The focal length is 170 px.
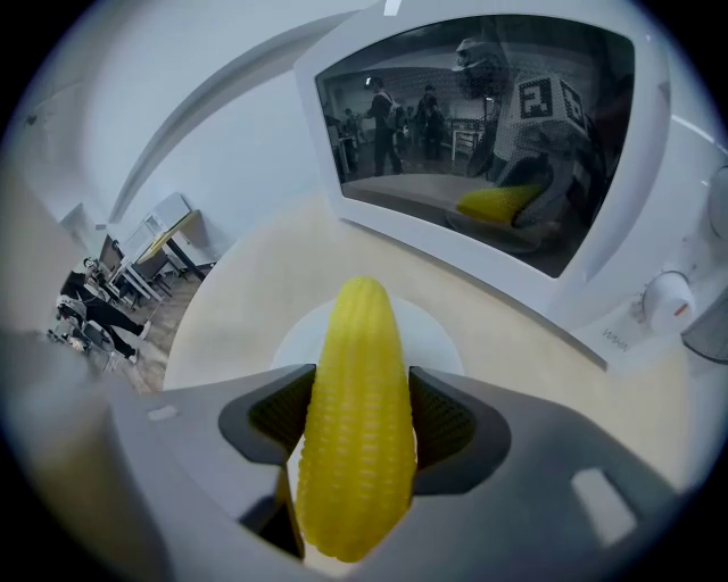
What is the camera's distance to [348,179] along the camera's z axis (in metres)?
0.213

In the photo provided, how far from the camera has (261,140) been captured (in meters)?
0.789

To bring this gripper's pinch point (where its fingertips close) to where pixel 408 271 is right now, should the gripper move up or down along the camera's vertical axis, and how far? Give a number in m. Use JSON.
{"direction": "up", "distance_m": 0.069}

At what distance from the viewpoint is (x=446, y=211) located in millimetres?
144

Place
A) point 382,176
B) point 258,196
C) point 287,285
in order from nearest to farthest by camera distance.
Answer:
point 382,176 → point 287,285 → point 258,196

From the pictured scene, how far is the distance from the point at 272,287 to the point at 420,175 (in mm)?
222

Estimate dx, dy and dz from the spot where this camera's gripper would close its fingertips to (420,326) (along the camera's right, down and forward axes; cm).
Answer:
(5.6, -1.6, 3.7)

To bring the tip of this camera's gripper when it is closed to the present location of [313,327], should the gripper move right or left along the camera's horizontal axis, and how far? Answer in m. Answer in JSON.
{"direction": "left", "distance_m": 0.041}

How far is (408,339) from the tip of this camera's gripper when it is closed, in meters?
0.055

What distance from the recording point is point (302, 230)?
31.2 cm

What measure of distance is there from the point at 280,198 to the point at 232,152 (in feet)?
1.602

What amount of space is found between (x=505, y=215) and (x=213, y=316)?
1.174ft

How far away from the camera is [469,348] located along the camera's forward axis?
0.130 m

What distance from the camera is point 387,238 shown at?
24.8 cm

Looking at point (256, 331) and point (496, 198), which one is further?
point (256, 331)

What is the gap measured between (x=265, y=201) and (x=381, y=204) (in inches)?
51.79

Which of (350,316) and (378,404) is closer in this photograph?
(378,404)

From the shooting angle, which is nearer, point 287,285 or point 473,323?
point 473,323

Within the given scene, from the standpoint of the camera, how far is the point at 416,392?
0.285ft

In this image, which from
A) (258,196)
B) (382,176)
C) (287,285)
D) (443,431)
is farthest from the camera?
(258,196)

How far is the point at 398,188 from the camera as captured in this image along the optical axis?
16.8cm

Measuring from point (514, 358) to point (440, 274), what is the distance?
0.374ft

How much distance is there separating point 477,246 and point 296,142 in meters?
1.183

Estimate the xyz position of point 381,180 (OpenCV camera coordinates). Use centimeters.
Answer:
(2.0, -11.9, 17.7)

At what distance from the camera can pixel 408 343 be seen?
0.135 m

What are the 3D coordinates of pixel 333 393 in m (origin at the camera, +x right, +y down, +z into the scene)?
(-0.016, 0.058, 0.082)

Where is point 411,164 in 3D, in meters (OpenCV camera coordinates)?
(0.044, -0.113, 0.139)
